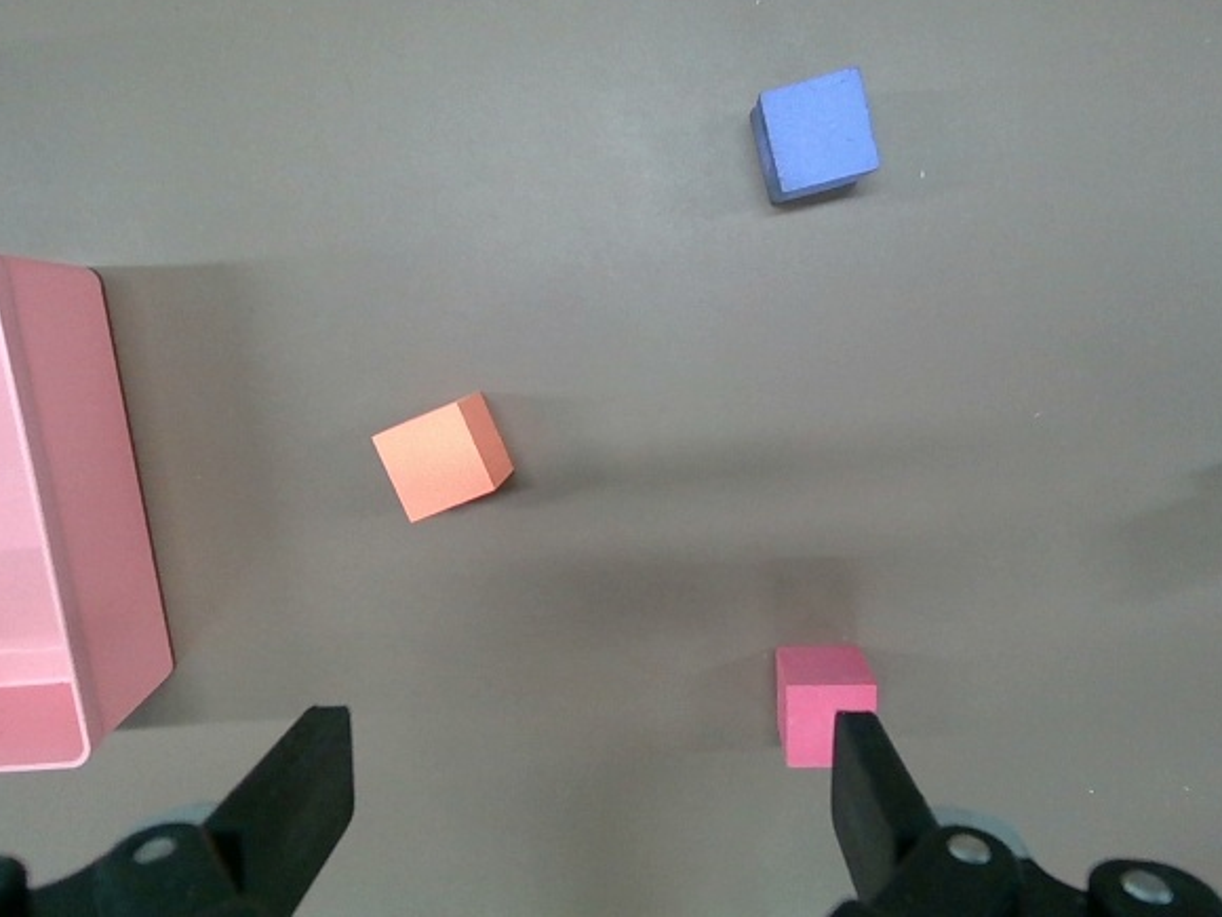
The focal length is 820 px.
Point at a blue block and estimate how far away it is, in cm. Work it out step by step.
Pixel: (812, 125)
Edges: (759, 149), (868, 122)
Span in the image = sqrt((868 - 759)^2 + (149 - 122)^2) = 112 px
True span ≈ 6.3 cm
Distance = focal length * true span / span in the image = 820 * 6.3 / 112 = 46.1 cm
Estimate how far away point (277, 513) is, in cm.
58.5
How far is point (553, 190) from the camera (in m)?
0.54
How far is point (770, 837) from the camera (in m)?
0.61
